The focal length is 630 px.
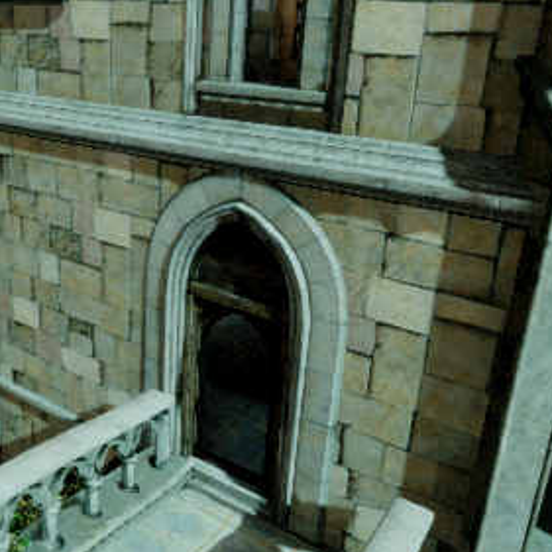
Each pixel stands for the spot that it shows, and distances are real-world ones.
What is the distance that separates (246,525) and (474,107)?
5.54 metres

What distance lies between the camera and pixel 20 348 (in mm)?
9657

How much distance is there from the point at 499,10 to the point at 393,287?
104 inches

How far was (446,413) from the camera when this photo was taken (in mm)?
6808

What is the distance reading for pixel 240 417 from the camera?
992 centimetres

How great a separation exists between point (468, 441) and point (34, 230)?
6000mm

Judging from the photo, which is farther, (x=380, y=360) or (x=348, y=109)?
(x=380, y=360)

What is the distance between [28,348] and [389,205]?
20.4 ft

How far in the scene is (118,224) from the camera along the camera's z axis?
7882 millimetres

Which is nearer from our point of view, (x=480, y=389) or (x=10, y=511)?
(x=10, y=511)

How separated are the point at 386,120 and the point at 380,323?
6.61ft

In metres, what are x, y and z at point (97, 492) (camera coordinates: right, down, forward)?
(-2.06, 2.44, 7.13)

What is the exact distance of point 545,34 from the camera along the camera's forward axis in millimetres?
5469

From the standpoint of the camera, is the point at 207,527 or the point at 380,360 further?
the point at 207,527

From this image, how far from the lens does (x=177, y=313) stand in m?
7.90

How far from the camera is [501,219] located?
233 inches

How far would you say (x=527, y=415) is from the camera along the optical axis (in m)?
6.41

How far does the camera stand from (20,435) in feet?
34.1

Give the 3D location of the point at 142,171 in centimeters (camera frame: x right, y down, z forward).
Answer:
(-164, -128, 744)

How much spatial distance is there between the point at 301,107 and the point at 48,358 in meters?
5.63

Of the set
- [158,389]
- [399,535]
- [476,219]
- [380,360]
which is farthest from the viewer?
[158,389]

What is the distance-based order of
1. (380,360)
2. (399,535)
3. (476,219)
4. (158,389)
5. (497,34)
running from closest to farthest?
(497,34) → (476,219) → (399,535) → (380,360) → (158,389)

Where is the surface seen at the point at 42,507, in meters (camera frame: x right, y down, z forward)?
(-2.43, 2.39, 6.39)
